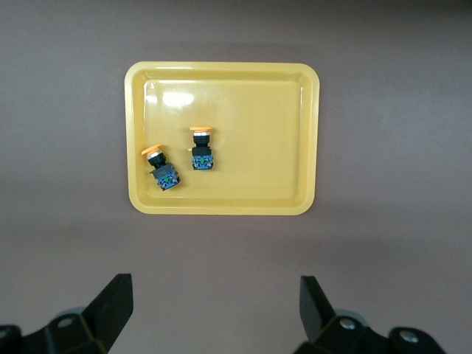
For the TCP to reach the yellow tray at pixel (259, 106), what translation is needed in the TCP frame? A rough figure will do. Right: 0.05 m, then up: 0.15 m, then forward: 0.38 m.
